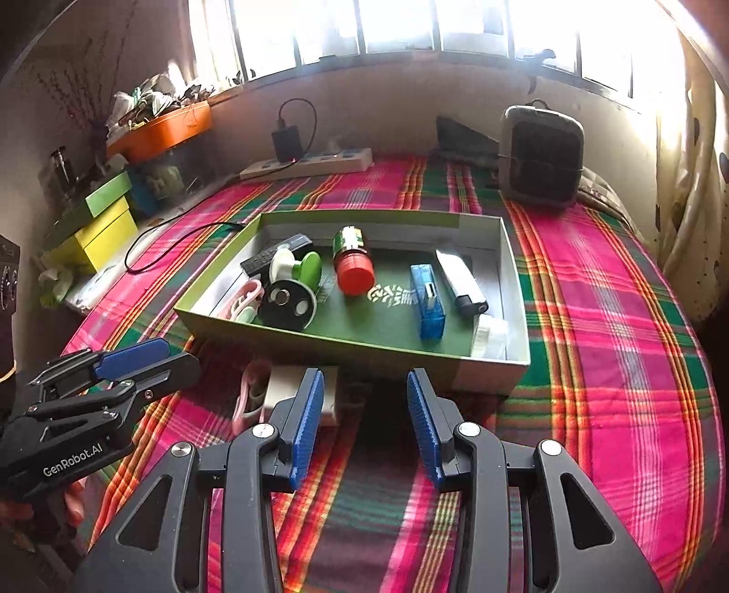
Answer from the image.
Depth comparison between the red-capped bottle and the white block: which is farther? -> the red-capped bottle
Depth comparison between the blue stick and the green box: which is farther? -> the blue stick
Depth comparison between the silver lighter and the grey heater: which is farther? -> the grey heater
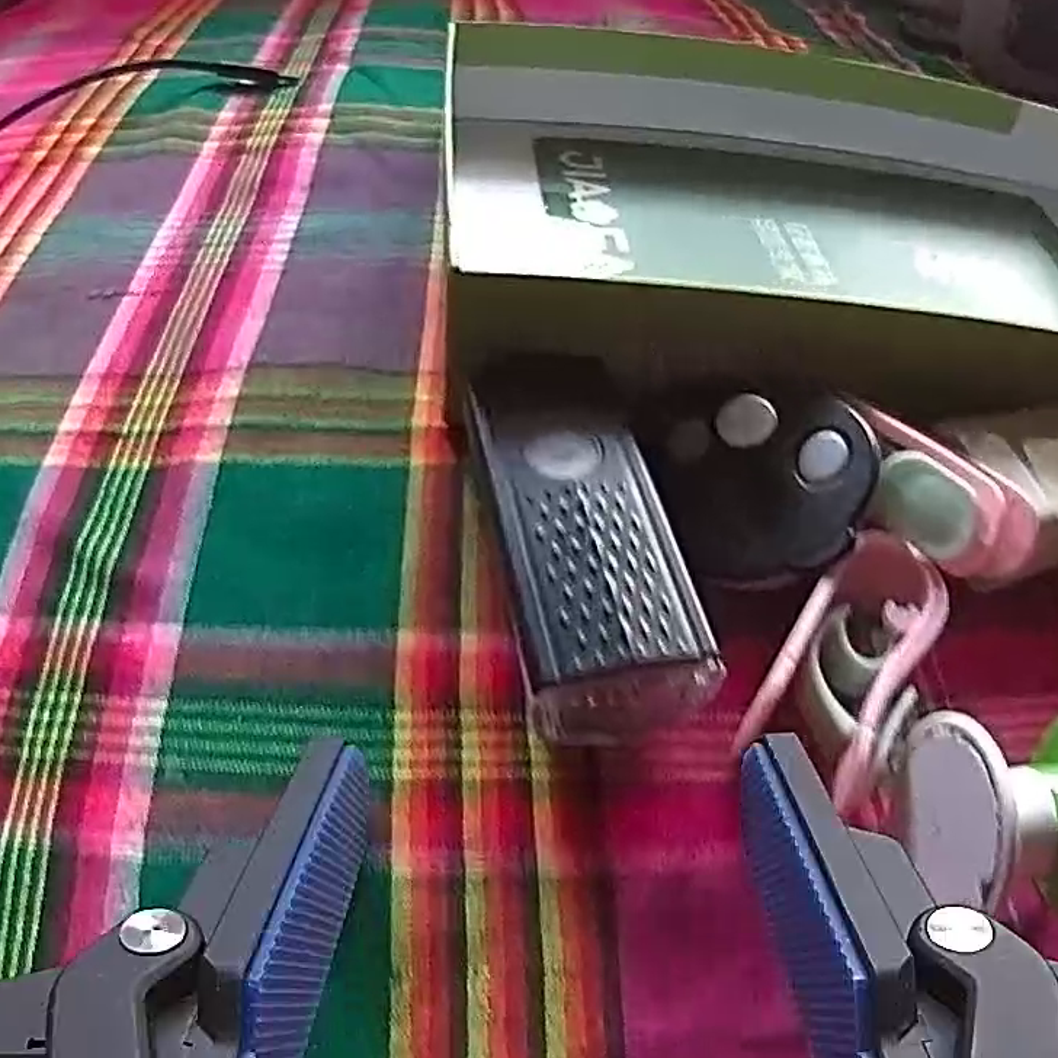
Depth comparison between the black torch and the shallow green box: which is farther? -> the shallow green box
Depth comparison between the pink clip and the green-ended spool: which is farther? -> the pink clip
